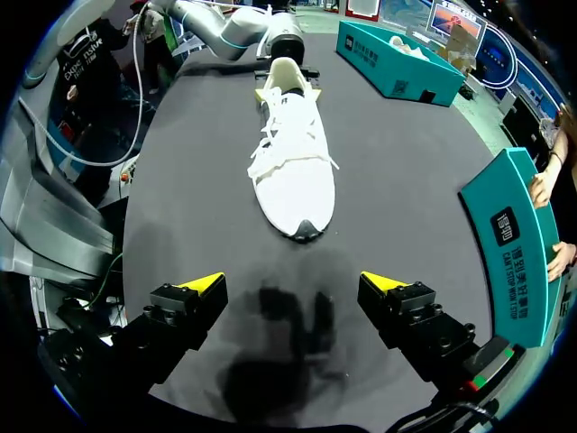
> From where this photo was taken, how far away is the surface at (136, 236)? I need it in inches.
Estimated at 9.5 inches.
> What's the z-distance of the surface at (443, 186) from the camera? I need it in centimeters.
Somewhere near 27.9 centimeters.
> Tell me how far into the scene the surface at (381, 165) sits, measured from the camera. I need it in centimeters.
Maybe 29.7 centimeters.
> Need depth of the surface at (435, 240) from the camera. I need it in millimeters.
Close to 237 millimeters.
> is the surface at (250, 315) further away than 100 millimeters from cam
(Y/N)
Y
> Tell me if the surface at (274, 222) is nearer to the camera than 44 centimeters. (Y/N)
Y
